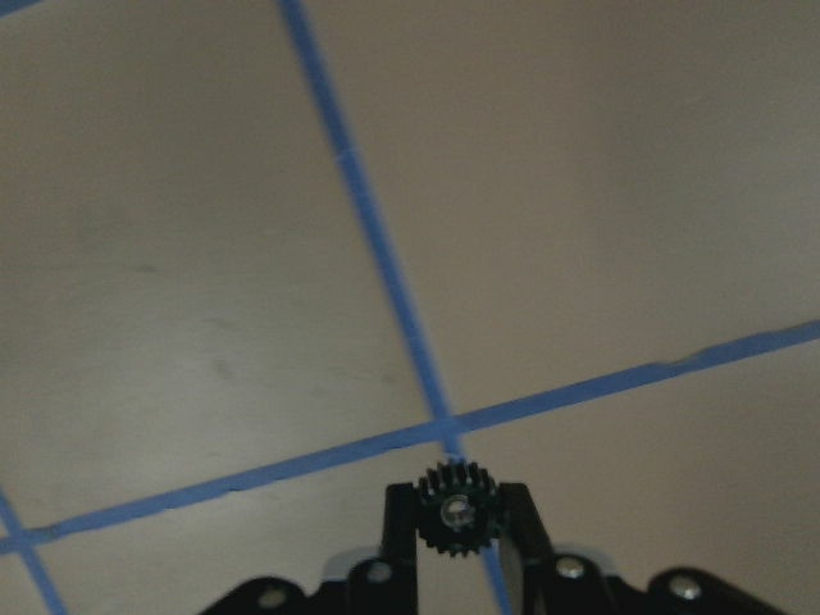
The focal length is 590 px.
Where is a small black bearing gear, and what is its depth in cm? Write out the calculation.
Position in the image: (459, 511)
Edge pixels: (459, 461), (459, 552)
Size in pixels = 552 - 461 = 91 px
Physical size ≈ 2.2 cm
Distance = focal length × physical size / size in pixels = 590 × 2.2 / 91 = 14.3 cm
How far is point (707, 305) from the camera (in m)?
0.269
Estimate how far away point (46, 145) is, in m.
0.263
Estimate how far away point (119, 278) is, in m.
0.276
